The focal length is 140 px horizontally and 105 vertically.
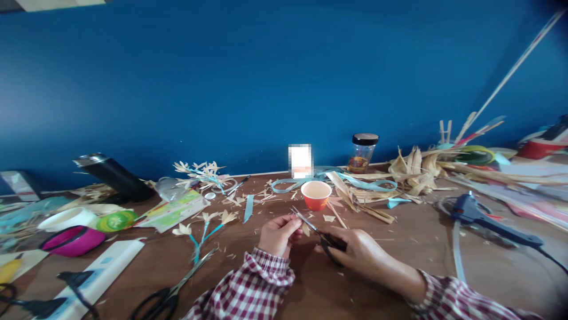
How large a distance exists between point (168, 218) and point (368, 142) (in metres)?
0.637

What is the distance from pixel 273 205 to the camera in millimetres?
407

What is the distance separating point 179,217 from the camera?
1.261 feet

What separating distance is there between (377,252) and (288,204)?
23.3 centimetres

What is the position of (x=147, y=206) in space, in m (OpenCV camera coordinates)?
(-0.469, 0.201, 0.466)

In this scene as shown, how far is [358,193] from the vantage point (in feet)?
1.371

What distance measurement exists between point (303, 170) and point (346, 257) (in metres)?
0.311

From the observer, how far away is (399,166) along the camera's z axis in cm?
49.9

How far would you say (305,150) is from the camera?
19.11 inches

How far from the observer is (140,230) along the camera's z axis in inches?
14.45

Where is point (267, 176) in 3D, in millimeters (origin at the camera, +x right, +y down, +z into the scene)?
(-74, 78, 537)

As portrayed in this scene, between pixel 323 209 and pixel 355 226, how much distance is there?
0.286ft

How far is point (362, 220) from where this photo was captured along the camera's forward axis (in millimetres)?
340

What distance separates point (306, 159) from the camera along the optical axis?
484 mm

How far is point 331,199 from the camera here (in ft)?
1.325

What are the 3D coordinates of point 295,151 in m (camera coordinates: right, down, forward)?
(0.030, -0.044, 0.483)

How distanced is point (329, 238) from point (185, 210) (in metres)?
0.399

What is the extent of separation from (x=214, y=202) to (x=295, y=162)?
1.013ft
